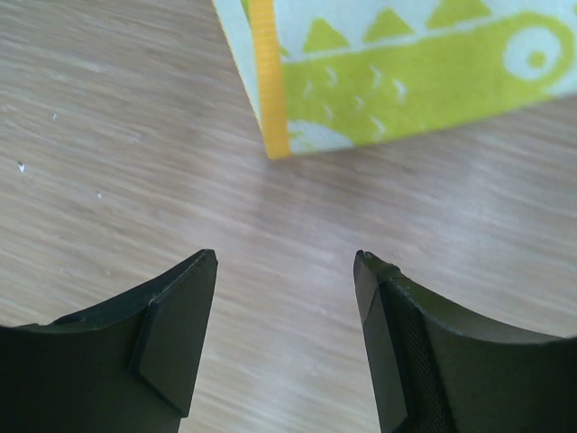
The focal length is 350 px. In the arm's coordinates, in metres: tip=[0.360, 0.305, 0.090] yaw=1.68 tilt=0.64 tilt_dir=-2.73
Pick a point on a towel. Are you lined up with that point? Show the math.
Towel: at (341, 74)
Where the gripper would land if lowered vertically: (311, 214)
Offset right in the picture ≈ 0.016 m
Offset up in the picture ≈ 0.081 m
Picture right, in the arm's axes = (cos(yaw), sin(yaw)) = (cos(1.68), sin(1.68)) = (-0.109, 0.994)
Picture up, in the arm's axes = (-sin(yaw), cos(yaw)) = (-0.994, -0.109)
Move = offset right × picture right + offset up × picture up = 0.016 × (-0.109, 0.994) + 0.081 × (-0.994, -0.109) = (-0.082, 0.007) m
Goal = tip + move = (0.360, 0.305) + (-0.082, 0.007) = (0.278, 0.312) m
Distance to move = √((-0.082)² + 0.007²) = 0.082 m
Lined up (within 0.02 m)? 0.082 ≥ 0.02, so no
